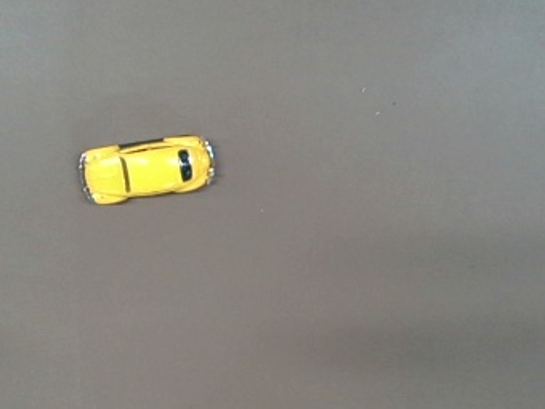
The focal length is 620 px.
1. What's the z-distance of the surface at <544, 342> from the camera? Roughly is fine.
about 60 centimetres
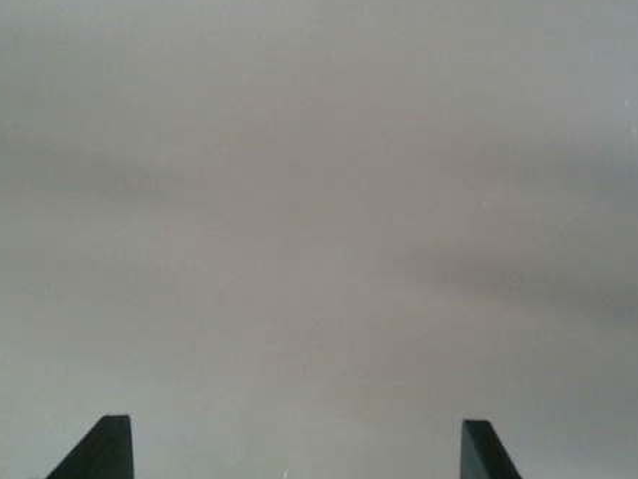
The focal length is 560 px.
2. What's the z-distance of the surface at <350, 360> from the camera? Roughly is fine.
about 54 centimetres
